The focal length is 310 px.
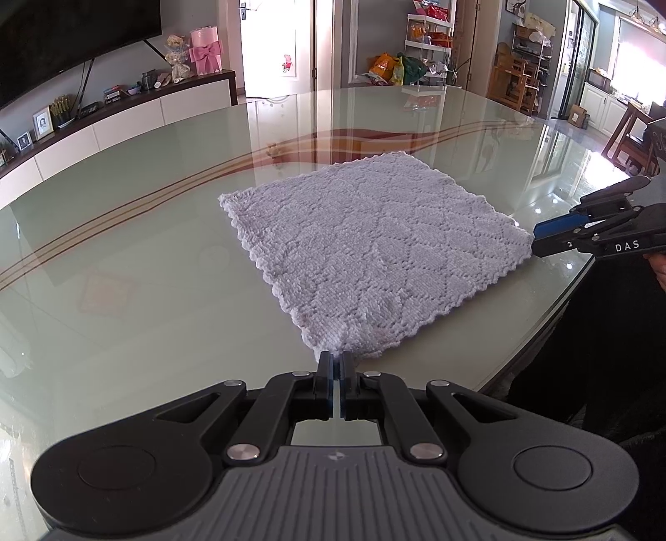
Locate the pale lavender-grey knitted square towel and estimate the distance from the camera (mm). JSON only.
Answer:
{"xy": [366, 246], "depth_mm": 239}

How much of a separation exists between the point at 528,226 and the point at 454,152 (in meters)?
0.177

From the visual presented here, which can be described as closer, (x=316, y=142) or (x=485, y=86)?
(x=316, y=142)

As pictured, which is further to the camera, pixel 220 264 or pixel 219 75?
pixel 219 75

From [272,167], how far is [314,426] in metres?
0.290

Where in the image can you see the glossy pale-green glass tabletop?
(137, 232)

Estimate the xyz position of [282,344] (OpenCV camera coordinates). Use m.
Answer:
(-0.032, 0.033, 0.181)

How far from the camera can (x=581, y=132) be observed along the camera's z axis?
2.834 metres

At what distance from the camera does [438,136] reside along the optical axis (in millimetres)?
435

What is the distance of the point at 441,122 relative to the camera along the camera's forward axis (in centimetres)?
49.8

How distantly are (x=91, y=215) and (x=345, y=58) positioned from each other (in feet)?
7.242

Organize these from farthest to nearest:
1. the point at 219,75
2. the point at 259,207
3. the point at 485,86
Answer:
the point at 485,86, the point at 219,75, the point at 259,207

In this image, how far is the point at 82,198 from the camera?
31.7cm

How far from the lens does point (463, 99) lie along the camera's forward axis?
27.18 inches

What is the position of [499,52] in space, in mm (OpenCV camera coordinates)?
(1754, -2547, 2272)

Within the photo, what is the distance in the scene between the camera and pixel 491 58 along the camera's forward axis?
229.1 cm

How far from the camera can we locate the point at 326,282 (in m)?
0.211

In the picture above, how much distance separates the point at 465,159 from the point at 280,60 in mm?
2423

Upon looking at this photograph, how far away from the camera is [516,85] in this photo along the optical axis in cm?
241.2
